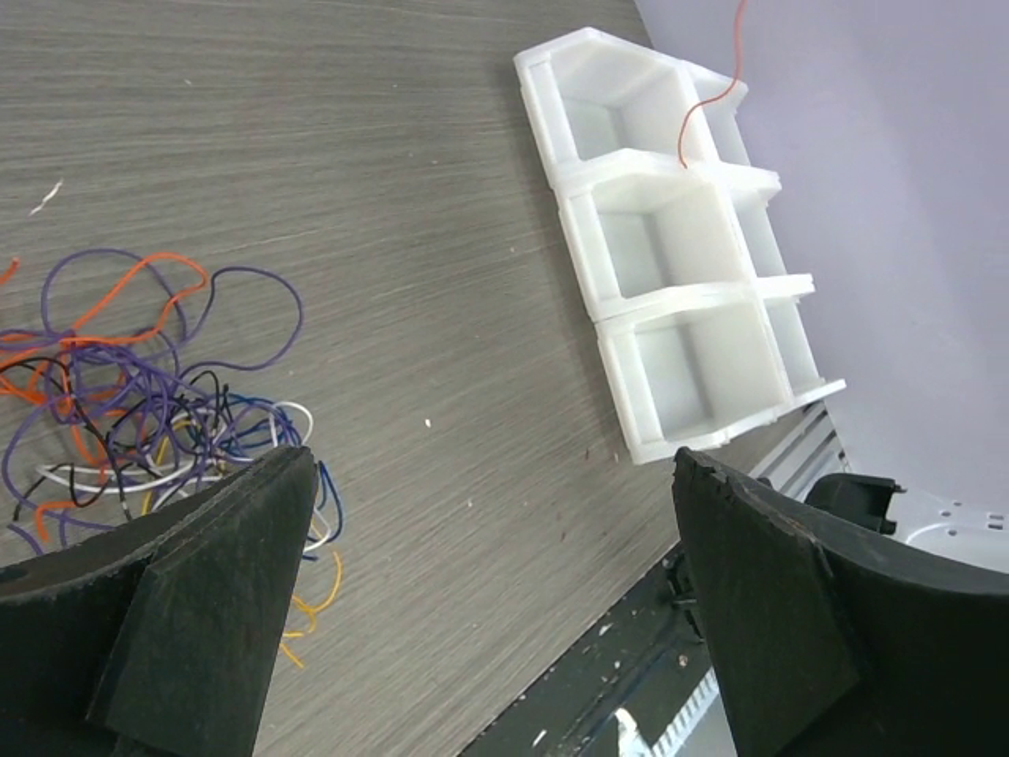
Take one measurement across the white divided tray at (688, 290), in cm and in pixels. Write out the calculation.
Real size: about 35.8 cm
Edges: (621, 39), (741, 433)
Size in the image = sqrt((741 - 621)^2 + (433 - 39)^2) = 412 px
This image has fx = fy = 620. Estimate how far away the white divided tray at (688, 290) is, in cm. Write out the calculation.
Depth = focal length * real size / size in the image = 620 * 35.8 / 412 = 53.9 cm
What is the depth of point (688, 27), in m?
0.765
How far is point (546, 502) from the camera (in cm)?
46.1
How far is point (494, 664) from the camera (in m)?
0.400
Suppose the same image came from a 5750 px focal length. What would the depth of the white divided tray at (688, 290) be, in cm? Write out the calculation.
Depth = focal length * real size / size in the image = 5750 * 35.8 / 412 = 499.6 cm
